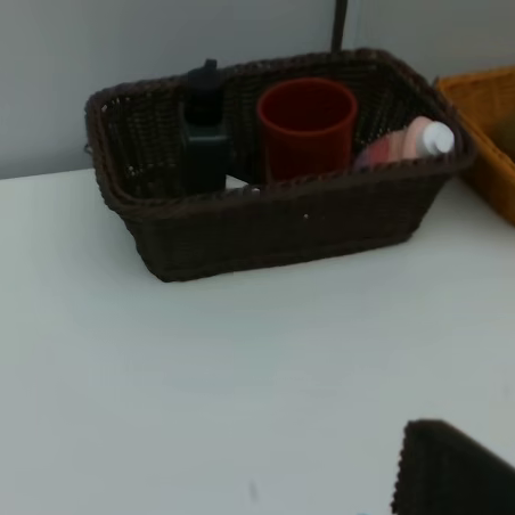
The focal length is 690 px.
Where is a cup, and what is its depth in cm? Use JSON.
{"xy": [305, 114], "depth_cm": 62.0}
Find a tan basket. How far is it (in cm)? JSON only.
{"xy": [491, 96], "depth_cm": 67.2}
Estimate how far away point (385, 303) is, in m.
0.56
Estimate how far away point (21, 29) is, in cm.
61.8
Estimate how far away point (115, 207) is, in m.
0.52
